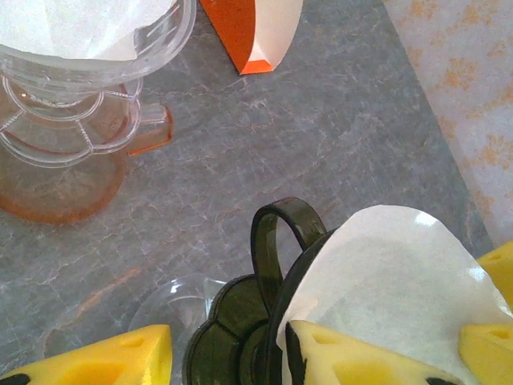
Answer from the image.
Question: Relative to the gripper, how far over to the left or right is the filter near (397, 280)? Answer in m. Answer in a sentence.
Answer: Compared with the fingertips, the filter near (397, 280) sits off to the side by 0.066 m to the right.

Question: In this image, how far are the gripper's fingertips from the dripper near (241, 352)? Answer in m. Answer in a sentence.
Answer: Distance from the claw tips to the dripper near (241, 352) is estimated at 0.081 m.

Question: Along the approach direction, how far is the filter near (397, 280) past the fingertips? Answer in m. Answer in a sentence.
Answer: Moving straight along its axis, the tool tip reaches the level of the filter near (397, 280) after 0.041 m.

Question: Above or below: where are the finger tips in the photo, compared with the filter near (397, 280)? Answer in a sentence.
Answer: The finger tips appear below the filter near (397, 280) in the photo.

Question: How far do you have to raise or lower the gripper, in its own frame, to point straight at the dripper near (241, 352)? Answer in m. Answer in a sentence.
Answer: In the tool frame, the vertical correction needed to align with the dripper near (241, 352) is 0.062 m down.

